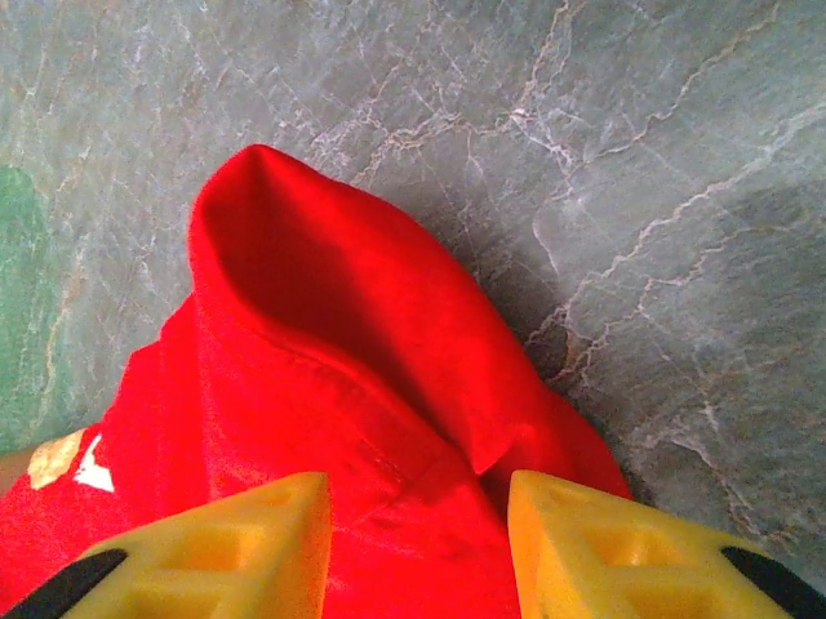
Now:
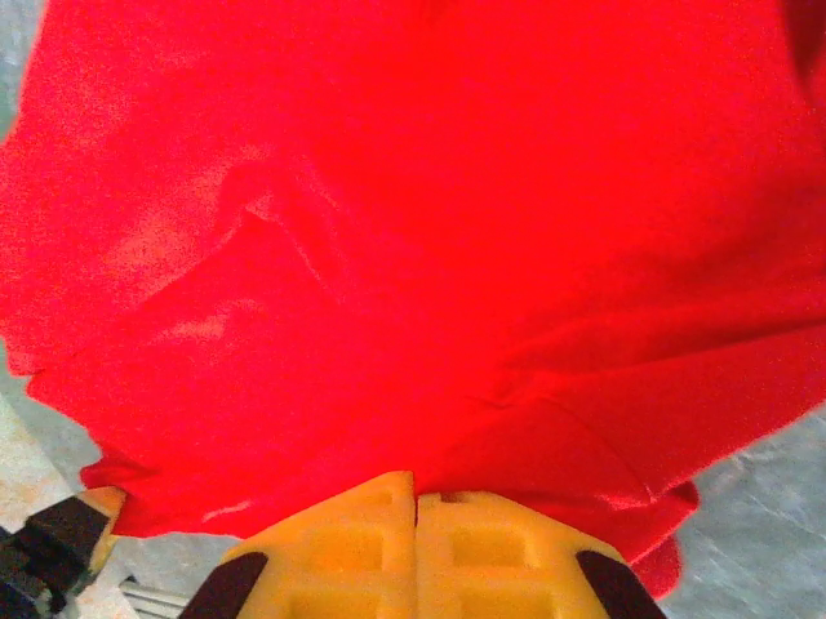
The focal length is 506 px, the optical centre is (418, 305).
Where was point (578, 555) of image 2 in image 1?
on the gripper
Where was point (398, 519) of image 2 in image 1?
on the gripper
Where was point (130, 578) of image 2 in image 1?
out of view
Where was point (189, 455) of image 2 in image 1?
out of view
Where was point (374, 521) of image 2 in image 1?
on the gripper
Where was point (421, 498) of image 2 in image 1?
on the gripper
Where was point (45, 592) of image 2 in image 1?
out of view
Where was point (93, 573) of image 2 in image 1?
out of view
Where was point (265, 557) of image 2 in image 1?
on the gripper
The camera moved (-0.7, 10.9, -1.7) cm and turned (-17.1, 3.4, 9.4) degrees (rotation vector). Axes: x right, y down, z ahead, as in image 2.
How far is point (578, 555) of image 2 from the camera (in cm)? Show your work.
Same point in image 1: it moves with the camera, so can't triangulate
Depth ≈ 6.3 cm
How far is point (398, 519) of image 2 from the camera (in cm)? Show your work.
Same point in image 1: it moves with the camera, so can't triangulate
Depth ≈ 7.3 cm
